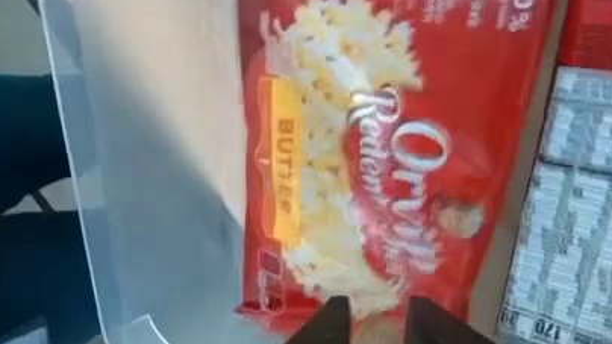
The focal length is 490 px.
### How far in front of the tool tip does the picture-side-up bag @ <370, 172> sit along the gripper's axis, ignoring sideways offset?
63 mm.

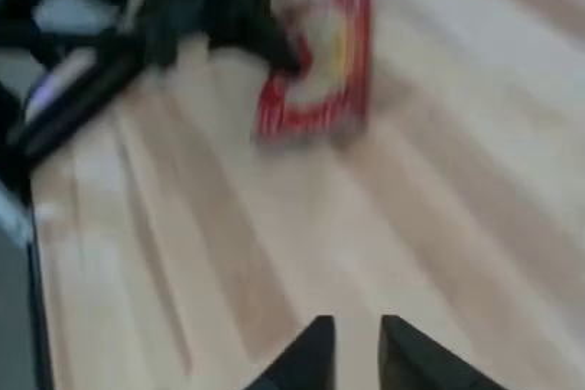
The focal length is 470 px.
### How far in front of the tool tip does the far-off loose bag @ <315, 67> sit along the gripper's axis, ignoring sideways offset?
355 mm.

